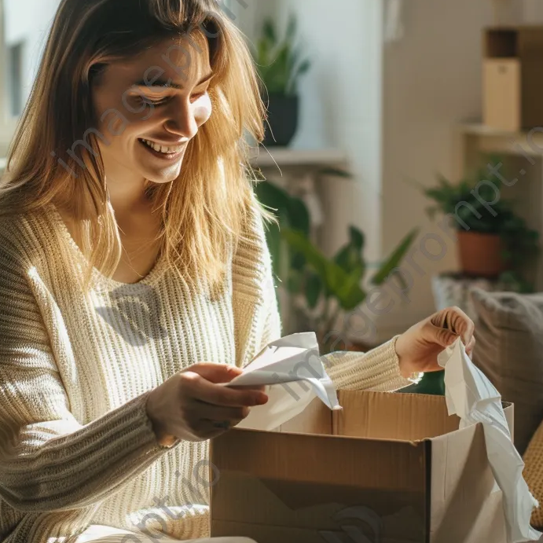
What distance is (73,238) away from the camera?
1399 mm

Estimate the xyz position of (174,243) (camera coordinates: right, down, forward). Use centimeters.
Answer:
(-13, -4, 150)

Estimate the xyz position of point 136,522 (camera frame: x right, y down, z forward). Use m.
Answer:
(-0.16, 0.30, 1.37)

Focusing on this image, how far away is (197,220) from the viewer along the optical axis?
1.52 m

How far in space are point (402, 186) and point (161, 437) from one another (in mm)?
3138

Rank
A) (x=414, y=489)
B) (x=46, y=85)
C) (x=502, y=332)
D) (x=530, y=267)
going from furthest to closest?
(x=530, y=267) → (x=502, y=332) → (x=46, y=85) → (x=414, y=489)

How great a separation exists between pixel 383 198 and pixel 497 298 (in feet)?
7.30

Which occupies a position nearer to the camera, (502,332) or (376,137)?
(502,332)

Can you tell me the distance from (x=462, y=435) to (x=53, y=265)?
517mm

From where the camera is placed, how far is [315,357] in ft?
3.98

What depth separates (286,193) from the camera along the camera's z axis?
4.00 m

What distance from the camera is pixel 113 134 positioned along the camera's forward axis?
139 centimetres

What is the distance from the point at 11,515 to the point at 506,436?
56 centimetres

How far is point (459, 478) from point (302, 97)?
361 cm

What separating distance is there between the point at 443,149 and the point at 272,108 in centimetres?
66

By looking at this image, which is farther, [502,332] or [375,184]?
[375,184]

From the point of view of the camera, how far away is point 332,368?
1563 mm

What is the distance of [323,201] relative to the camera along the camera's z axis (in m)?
4.56

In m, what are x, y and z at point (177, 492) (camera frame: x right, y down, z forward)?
(-0.12, 0.27, 1.43)

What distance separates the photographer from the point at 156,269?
1487 millimetres

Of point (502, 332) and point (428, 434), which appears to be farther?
point (502, 332)

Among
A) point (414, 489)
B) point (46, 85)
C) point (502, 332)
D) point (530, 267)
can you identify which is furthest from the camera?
point (530, 267)

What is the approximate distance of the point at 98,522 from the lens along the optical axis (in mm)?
1362
